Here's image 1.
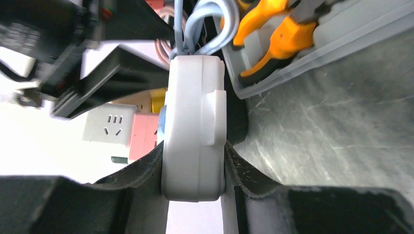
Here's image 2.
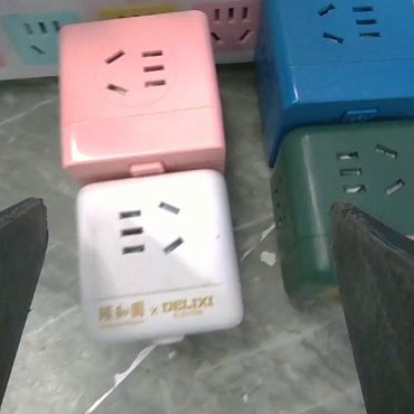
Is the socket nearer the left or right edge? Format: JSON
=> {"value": "right"}
